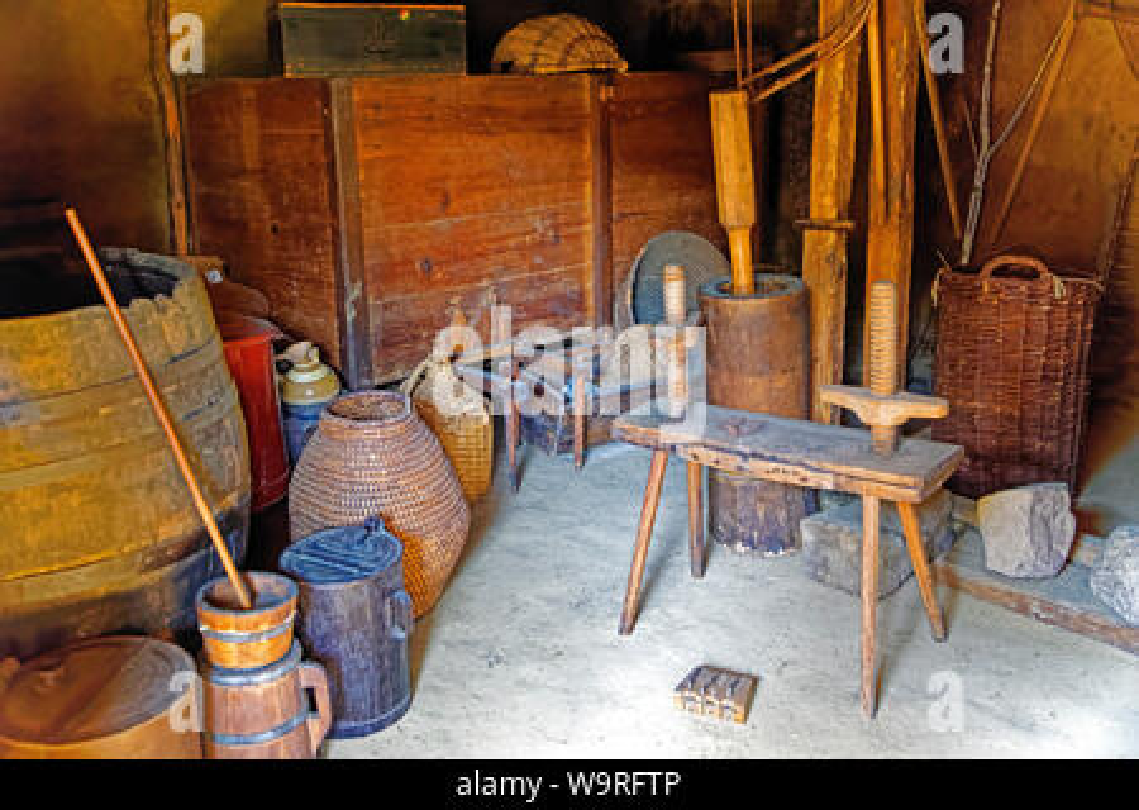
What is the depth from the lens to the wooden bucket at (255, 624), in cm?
281.6
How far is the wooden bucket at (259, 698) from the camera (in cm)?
284.0
